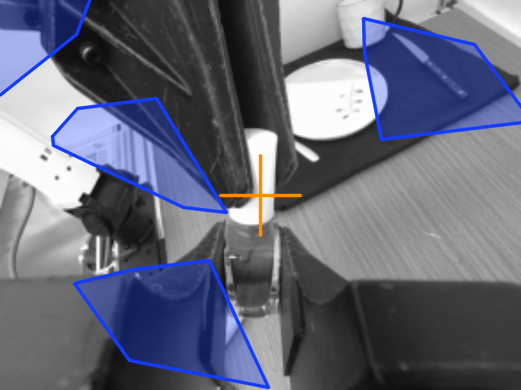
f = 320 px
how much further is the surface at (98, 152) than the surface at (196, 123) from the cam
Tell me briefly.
0.599 meters.
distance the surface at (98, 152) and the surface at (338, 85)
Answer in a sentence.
It comes to 0.528 meters.
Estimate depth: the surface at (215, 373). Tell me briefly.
Close to 0.093 meters.
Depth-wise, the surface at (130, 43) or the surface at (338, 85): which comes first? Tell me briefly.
Going with the surface at (130, 43).
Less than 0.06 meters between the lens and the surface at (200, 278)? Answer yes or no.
no
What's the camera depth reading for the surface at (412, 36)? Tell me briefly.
Roughly 0.624 meters.
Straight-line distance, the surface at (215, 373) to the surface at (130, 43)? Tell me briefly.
Approximately 0.103 meters.
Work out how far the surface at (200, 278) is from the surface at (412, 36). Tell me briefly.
About 0.710 meters, straight-line.
